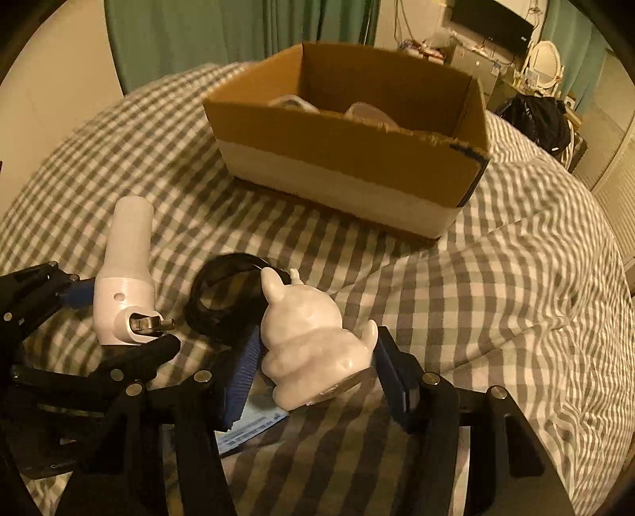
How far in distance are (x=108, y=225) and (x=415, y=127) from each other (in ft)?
1.167

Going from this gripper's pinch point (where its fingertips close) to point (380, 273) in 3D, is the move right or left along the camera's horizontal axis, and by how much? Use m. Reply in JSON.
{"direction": "right", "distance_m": 0.046}

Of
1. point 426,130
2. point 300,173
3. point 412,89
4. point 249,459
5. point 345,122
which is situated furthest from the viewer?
point 426,130

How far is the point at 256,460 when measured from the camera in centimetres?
8.6

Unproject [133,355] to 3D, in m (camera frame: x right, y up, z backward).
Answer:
(-0.090, -0.044, -0.090)

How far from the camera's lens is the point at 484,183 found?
206mm

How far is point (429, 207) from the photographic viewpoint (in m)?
0.153

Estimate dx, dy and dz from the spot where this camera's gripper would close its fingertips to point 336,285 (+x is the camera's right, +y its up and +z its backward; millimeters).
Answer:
(13, 22, -53)

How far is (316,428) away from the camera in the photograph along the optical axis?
0.328 feet

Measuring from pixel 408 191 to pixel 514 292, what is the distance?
0.100m

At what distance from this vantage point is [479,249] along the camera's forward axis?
151 mm

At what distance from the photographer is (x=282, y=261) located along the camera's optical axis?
0.186 meters

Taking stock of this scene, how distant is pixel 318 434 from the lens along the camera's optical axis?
96 mm

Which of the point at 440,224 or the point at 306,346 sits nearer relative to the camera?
the point at 306,346

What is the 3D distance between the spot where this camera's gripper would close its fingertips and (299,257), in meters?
0.076

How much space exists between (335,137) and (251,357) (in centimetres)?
12.8

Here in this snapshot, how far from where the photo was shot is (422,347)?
121 millimetres

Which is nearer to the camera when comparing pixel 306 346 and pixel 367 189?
pixel 306 346

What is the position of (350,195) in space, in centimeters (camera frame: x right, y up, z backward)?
(2.5, 5.3, -17.7)

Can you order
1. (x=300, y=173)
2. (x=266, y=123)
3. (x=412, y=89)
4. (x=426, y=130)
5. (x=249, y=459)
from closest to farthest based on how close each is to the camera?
(x=249, y=459) < (x=266, y=123) < (x=300, y=173) < (x=412, y=89) < (x=426, y=130)

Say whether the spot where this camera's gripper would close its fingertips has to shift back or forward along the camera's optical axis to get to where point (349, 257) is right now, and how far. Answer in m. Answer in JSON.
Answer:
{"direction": "forward", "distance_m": 0.065}

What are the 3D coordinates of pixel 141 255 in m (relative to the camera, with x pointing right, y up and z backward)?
(-0.109, 0.007, -0.124)

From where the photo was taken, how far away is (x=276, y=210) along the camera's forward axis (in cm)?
21.4

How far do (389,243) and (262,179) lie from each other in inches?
4.95

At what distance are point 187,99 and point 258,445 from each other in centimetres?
36.6

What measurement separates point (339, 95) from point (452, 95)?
143 millimetres

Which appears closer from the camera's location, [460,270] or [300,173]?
[460,270]
